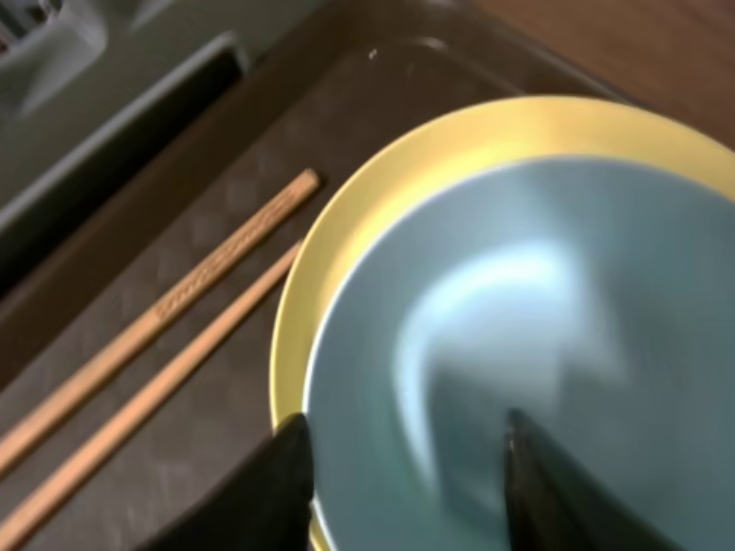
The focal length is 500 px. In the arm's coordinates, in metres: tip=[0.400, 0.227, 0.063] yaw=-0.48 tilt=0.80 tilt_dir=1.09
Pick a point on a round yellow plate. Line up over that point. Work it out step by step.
Round yellow plate: pixel (506, 130)
Going straight down, the gripper lands at: (399, 459)
Offset right in the image ≈ 0.038 m
Offset up in the image ≈ 0.110 m
Image right, in the arm's axes = (cos(yaw), sin(yaw)) = (cos(-0.48), sin(-0.48)) = (0.887, -0.462)
Image up, in the arm's axes = (-sin(yaw), cos(yaw)) = (0.462, 0.887)
Move = offset right · image right + offset up · image up = 0.038 · (0.887, -0.462) + 0.110 · (0.462, 0.887) = (0.085, 0.080) m
New position = tip + move = (0.400, 0.227) + (0.085, 0.080) = (0.485, 0.307) m
Distance to move = √(0.085² + 0.080²) = 0.117 m
Lined up to begin with (within 0.02 m)? 0.117 ≥ 0.02, so no
